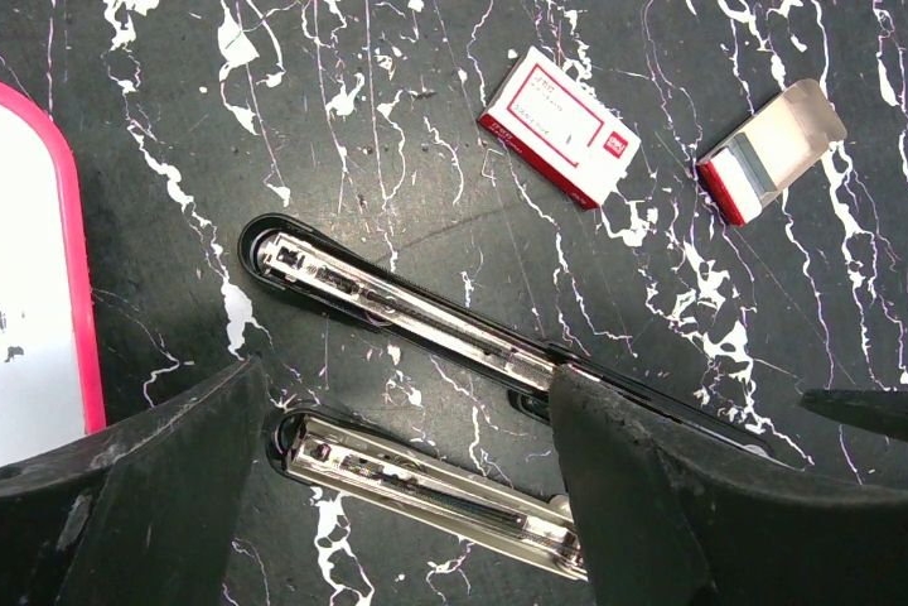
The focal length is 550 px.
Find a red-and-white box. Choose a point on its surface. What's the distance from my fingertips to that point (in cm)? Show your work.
Where the fingertips would meet: pixel (402, 373), depth ≈ 14.9 cm
Red-and-white box: pixel (545, 116), depth ≈ 24.3 cm
Forward = object depth - fingertip depth = 24.3 - 14.9 = 9.4 cm
Right of the fingertips ≈ 6.2 cm
Down from the fingertips ≈ -10.3 cm
Straight-line distance = √(forward² + right² + down²) = √(9.4² + 6.2² + (-10.3)²) = 15.3 cm
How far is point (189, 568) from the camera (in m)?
0.10
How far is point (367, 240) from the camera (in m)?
0.24
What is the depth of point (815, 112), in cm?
27.8
